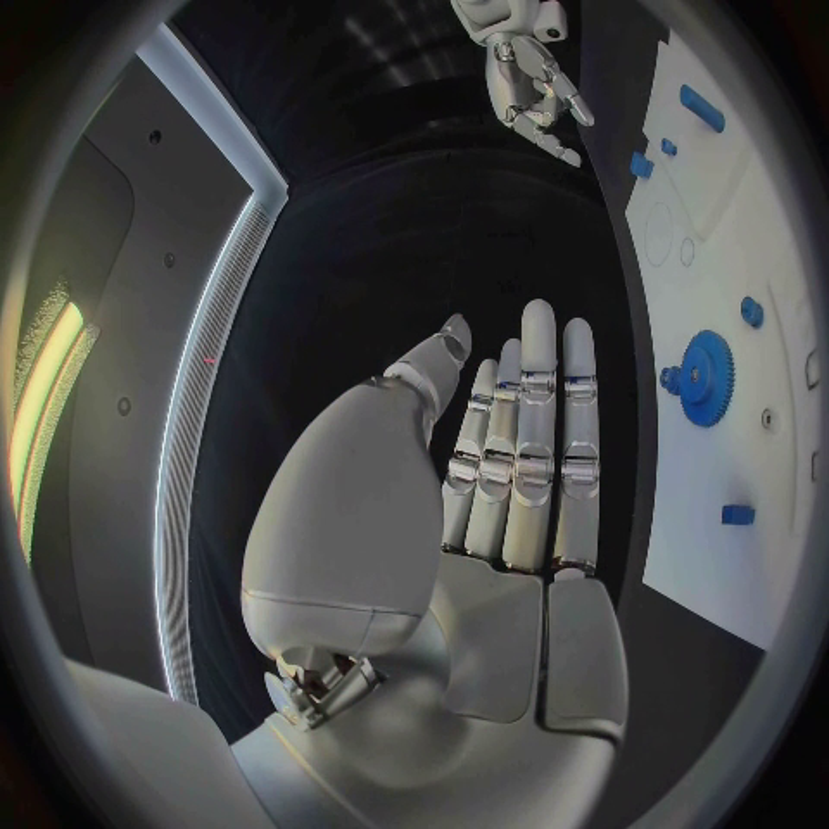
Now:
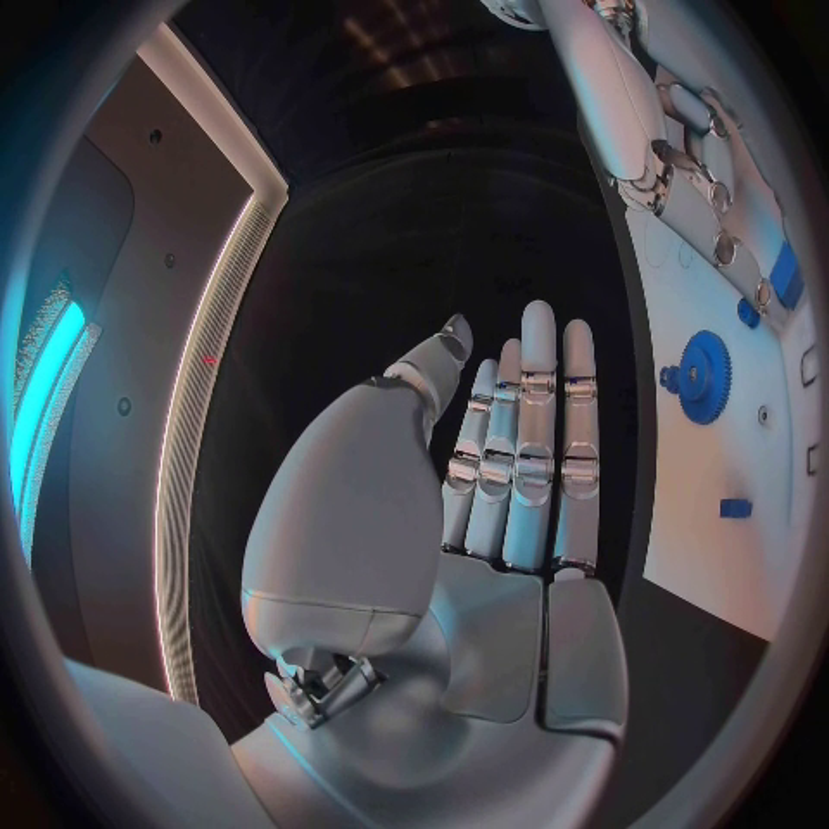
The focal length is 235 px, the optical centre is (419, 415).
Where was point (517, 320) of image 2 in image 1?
[517, 319]
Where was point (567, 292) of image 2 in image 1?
[567, 292]
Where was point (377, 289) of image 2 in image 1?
[376, 289]
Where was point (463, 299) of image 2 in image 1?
[462, 299]
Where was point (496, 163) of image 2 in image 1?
[496, 162]
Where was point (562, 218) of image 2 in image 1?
[562, 217]
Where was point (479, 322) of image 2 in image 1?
[478, 321]
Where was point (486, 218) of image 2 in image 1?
[485, 217]
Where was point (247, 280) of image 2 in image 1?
[247, 280]
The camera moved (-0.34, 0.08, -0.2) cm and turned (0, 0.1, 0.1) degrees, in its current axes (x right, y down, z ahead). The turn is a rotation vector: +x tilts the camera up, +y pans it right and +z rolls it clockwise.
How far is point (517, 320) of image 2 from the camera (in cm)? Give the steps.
In image 1: (517, 319)
Lens distortion: too large to triangulate
Depth by eye: about 47.6 cm
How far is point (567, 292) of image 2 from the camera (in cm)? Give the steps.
In image 1: (567, 292)
Lens distortion: too large to triangulate
Depth by eye: about 43.2 cm
